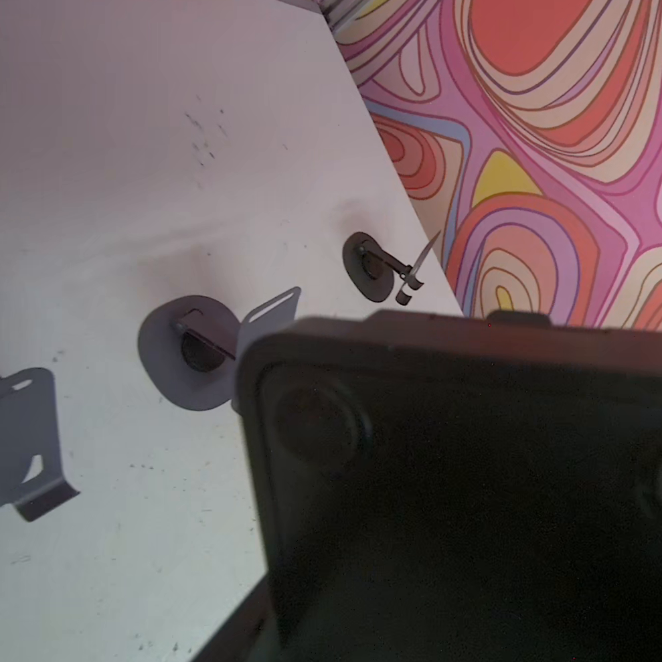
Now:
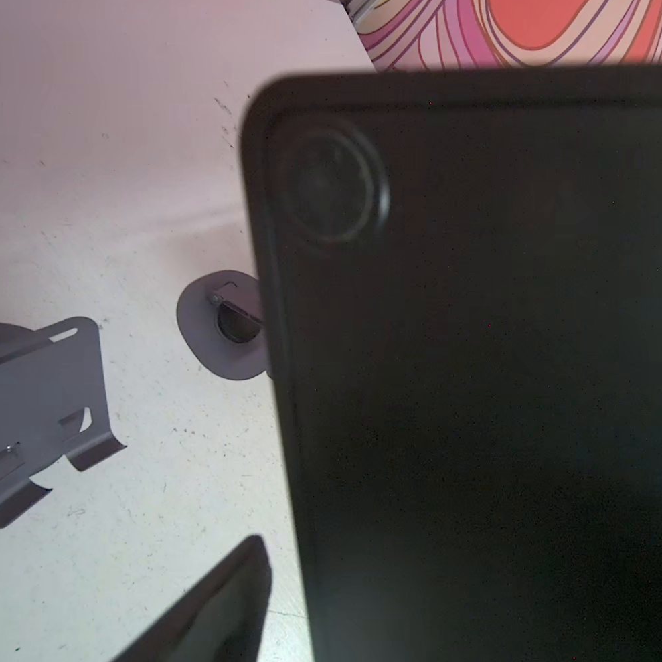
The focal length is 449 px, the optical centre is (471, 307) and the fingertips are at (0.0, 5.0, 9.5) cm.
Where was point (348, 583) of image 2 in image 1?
out of view
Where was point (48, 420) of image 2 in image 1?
out of view
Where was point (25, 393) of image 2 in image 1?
out of view
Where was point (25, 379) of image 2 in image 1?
out of view
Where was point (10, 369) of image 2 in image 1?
out of view
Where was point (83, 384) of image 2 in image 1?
[35, 435]
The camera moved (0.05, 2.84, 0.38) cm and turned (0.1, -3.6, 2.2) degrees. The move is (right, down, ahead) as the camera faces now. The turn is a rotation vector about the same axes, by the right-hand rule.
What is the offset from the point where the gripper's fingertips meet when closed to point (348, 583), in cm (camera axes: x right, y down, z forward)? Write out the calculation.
Same point in image 1: out of view, so can't triangulate
Estimated depth ≈ 7.0 cm
Right of the camera ≈ -1.9 cm
Down from the camera ≈ 4.1 cm
From the fingertips = (right, down, depth) - fingertips = (-1.9, 4.1, 7.0) - (0.0, 5.0, 9.5) = (-1.9, -0.9, -2.5) cm
If I closed now, would that point be between the fingertips? no
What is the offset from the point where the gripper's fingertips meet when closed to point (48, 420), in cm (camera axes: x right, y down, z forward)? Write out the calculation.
Same point in image 1: out of view, so can't triangulate
Estimated depth ≈ 21.1 cm
Right of the camera ≈ -19.9 cm
Down from the camera ≈ 5.0 cm
From the fingertips = (right, down, depth) - fingertips = (-19.9, 5.0, 21.1) - (0.0, 5.0, 9.5) = (-19.9, 0.0, 11.6) cm
If I closed now, would that point be between the fingertips? no
